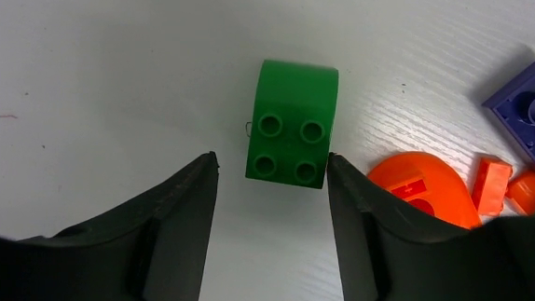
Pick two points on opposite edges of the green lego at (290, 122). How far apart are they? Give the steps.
Actual span: about 3.0 cm
Endpoints: (251, 117), (332, 129)
Span in the image = sqrt((332 - 251)^2 + (129 - 117)^2) = 82 px
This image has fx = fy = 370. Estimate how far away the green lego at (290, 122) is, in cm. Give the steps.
Distance = focal length * actual span / span in the image = 370 * 3.0 / 82 = 13.5 cm
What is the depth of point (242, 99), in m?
0.160
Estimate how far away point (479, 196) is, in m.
0.158
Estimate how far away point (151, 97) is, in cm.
16.2
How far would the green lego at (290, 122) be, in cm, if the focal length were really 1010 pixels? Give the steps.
Distance = focal length * actual span / span in the image = 1010 * 3.0 / 82 = 37.0 cm
